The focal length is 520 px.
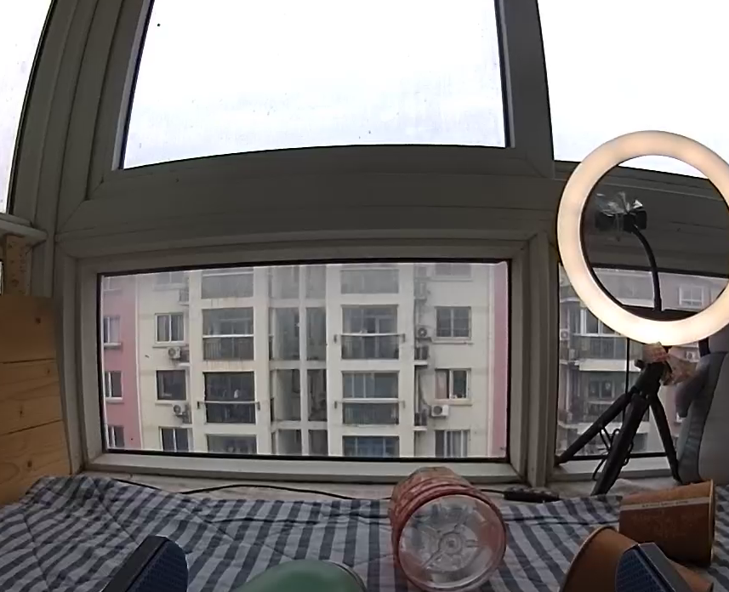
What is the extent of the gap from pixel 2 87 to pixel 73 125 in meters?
0.149

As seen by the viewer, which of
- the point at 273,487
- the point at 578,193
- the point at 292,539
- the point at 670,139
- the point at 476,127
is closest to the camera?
the point at 292,539

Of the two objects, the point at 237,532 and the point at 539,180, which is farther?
the point at 539,180

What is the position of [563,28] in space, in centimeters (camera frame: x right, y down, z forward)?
(30.7, -45.0, 73.1)

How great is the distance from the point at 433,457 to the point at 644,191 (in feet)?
1.576

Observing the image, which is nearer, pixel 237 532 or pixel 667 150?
pixel 237 532

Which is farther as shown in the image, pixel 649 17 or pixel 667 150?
pixel 649 17

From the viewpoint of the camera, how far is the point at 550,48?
730 millimetres

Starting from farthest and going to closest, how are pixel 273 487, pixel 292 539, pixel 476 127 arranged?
pixel 476 127
pixel 273 487
pixel 292 539

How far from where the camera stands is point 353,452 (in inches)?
28.76

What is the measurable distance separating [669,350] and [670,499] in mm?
293

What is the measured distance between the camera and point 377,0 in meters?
0.742

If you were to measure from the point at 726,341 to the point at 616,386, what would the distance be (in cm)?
17.8

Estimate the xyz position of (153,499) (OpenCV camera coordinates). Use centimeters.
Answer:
(-24.3, 22.0, 52.5)

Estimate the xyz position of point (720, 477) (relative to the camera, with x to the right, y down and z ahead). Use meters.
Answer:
(0.468, 0.221, 0.539)

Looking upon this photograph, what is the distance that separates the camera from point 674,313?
0.547 m

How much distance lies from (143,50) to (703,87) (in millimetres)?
938

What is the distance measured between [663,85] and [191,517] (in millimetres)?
919

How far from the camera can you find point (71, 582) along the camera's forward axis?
32.3 cm

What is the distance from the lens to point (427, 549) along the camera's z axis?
344 mm

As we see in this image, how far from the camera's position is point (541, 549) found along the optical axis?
409mm

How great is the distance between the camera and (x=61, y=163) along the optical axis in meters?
0.727

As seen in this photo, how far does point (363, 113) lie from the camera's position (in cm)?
72.7
